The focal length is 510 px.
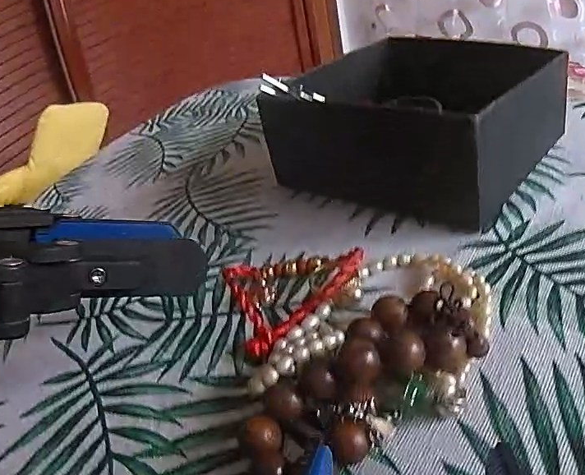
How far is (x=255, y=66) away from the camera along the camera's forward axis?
1281 millimetres

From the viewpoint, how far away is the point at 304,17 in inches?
54.44

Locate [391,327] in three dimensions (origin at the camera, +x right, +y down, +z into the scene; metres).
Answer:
(0.033, 0.030, 0.168)

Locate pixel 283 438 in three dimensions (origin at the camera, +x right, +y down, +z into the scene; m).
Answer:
(-0.004, 0.062, 0.149)

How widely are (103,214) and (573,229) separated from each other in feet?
0.95

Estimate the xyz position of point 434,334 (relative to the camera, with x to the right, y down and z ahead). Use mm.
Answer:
(44, 30, 150)

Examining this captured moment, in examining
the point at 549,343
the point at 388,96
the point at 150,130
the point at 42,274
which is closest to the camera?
the point at 42,274

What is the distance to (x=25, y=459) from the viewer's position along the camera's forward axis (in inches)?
6.84

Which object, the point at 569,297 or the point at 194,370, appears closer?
the point at 569,297

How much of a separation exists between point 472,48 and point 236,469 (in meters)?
0.27

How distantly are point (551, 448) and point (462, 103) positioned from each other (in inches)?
9.27

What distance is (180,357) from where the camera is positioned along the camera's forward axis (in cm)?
19.8

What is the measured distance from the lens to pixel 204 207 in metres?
0.30

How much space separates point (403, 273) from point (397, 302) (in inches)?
1.29

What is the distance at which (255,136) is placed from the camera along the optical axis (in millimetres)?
378

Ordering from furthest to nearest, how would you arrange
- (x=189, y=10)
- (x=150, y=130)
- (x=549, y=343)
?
(x=189, y=10)
(x=150, y=130)
(x=549, y=343)

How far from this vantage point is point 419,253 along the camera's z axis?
0.693ft

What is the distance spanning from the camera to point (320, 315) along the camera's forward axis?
7.52 inches

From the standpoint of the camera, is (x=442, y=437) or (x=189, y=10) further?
(x=189, y=10)

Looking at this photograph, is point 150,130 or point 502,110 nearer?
point 502,110

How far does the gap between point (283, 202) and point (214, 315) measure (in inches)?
3.48

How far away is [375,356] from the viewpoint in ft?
0.47

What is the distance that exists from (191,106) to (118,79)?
58.1 cm
